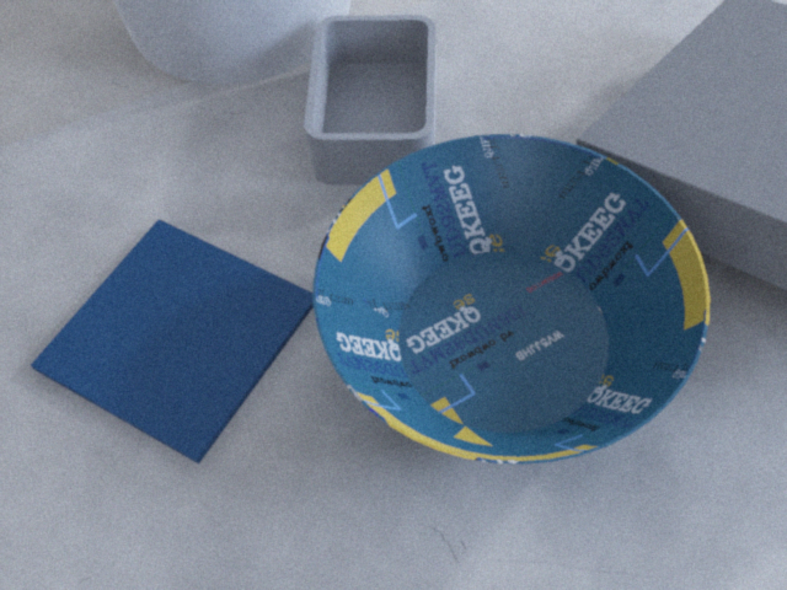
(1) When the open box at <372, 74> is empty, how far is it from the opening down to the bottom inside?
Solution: 1.0 inches.
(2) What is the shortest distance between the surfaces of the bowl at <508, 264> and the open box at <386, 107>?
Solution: 0.8 inches.
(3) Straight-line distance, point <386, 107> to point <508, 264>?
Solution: 4.0 inches.
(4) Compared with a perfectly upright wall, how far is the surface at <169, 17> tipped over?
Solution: 2 degrees.
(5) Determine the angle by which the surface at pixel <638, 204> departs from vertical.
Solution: 32 degrees.
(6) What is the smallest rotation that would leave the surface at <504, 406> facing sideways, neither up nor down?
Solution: 90 degrees.
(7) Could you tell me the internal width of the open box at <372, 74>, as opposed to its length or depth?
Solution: 1.8 inches.
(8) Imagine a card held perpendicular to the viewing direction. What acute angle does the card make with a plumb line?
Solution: 57 degrees.
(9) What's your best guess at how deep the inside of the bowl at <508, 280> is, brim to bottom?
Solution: 1.5 inches.
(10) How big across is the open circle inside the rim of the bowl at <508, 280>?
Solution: 5.3 inches.
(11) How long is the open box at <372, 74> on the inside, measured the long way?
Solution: 2.7 inches.
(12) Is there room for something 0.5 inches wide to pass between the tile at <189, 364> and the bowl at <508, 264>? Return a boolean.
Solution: True
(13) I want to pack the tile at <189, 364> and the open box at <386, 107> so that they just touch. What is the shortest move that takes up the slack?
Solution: 2.0 inches.
